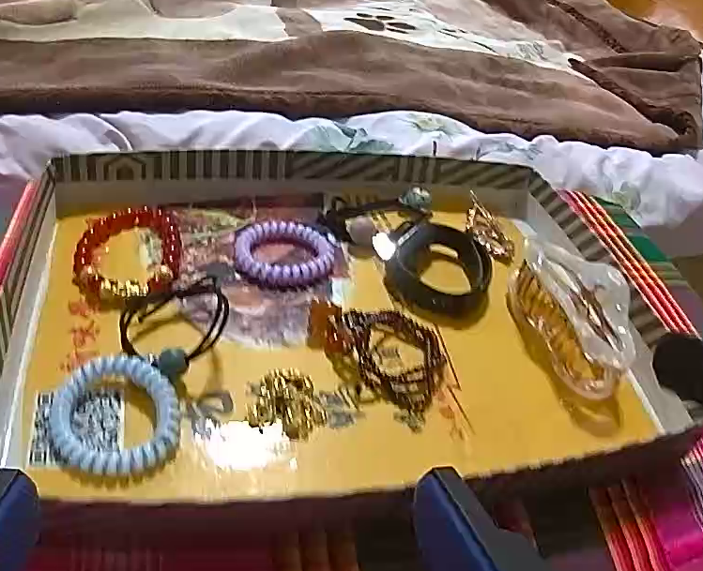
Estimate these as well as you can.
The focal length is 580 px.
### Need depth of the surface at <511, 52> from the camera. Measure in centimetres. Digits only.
107.4

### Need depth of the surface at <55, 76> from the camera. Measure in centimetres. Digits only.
57.7

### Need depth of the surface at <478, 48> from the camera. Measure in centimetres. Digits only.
101.1

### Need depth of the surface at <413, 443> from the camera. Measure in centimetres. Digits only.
23.3

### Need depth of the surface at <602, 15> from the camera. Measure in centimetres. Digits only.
132.7

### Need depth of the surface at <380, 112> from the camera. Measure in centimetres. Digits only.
65.0

